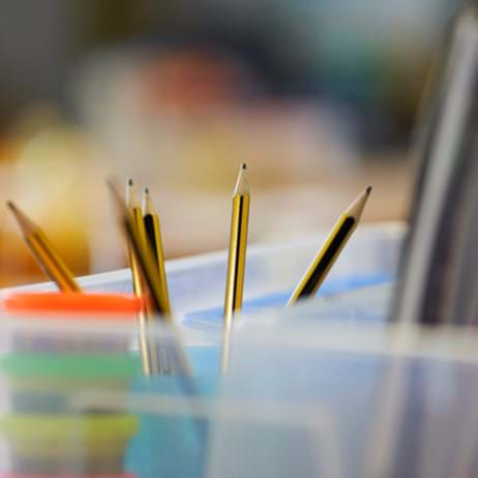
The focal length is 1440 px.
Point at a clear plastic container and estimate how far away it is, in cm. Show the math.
Pixel: (266, 272)
Edges: (21, 288), (399, 250)
Apparent size = √((399 − 21)² + (288 − 250)²) = 380 px
Physical size ≈ 20.5 cm
Distance from the camera = focal length × physical size / apparent size = 1440 × 20.5 / 380 = 77.7 cm
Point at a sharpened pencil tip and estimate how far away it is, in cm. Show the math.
Pixel: (22, 218)
Edges: (7, 201), (32, 231)
Apparent size = √((32 − 7)² + (231 − 201)²) = 39 px
Physical size ≈ 1.6 cm
Distance from the camera = focal length × physical size / apparent size = 1440 × 1.6 / 39 = 59.1 cm
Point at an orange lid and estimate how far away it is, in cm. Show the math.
Pixel: (72, 303)
Edges: (3, 301), (141, 304)
Apparent size = √((141 − 3)² + (304 − 301)²) = 138 px
Physical size ≈ 5.3 cm
Distance from the camera = focal length × physical size / apparent size = 1440 × 5.3 / 138 = 55.3 cm
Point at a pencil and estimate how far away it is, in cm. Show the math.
Pixel: (235, 261)
Edges: (222, 372), (243, 163)
Apparent size = √((243 − 222)² + (372 − 163)²) = 210 px
Physical size ≈ 9.1 cm
Distance from the camera = focal length × physical size / apparent size = 1440 × 9.1 / 210 = 62.4 cm
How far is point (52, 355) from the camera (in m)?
0.530
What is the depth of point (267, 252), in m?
0.791
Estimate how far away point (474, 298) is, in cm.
51.9
